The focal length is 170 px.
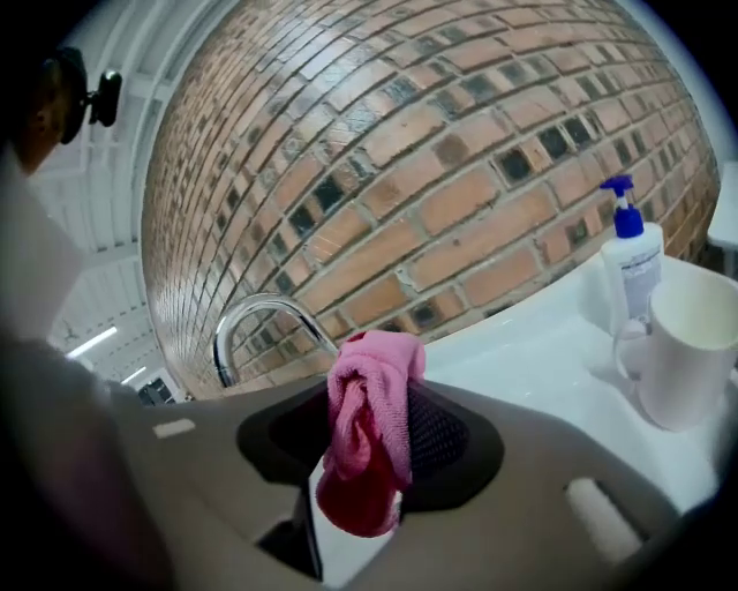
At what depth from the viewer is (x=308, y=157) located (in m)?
0.23

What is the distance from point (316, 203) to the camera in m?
0.25

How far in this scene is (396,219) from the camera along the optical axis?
0.23m

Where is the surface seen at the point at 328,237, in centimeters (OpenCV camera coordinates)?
(-6.8, -8.8, 26.8)

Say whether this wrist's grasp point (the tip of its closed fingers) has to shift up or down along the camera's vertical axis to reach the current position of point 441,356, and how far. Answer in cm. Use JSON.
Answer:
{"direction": "down", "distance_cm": 4.7}

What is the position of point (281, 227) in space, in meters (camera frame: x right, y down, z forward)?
(-0.162, -0.118, 0.290)

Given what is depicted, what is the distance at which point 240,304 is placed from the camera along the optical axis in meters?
0.18

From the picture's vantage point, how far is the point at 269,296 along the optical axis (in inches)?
8.04

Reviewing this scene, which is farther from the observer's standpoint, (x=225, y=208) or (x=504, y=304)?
(x=225, y=208)

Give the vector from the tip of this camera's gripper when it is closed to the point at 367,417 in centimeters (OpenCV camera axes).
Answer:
(0.5, 1.7, -2.1)

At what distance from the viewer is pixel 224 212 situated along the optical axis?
0.33 m

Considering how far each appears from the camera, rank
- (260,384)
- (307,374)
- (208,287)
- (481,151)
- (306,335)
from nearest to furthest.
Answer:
(481,151), (306,335), (307,374), (208,287), (260,384)

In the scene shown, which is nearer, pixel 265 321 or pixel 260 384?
pixel 265 321

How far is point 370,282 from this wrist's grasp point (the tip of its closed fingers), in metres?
0.18

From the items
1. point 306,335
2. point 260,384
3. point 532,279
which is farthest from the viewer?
point 260,384

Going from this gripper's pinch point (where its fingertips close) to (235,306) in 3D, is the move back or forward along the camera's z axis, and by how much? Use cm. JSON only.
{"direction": "forward", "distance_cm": 6.5}

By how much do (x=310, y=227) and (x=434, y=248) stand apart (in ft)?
0.65

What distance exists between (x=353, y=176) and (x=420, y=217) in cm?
11.2

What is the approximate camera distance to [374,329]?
298 millimetres

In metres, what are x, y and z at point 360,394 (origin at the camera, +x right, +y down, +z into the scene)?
(-0.005, 0.055, 0.086)

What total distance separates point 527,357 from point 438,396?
18.6 cm

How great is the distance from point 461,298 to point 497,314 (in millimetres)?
61

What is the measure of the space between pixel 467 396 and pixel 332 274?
10.13 inches

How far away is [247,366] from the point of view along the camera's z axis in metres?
0.53

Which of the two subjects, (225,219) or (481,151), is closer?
(481,151)

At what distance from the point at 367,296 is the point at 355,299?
0.072ft

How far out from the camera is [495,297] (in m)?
0.22
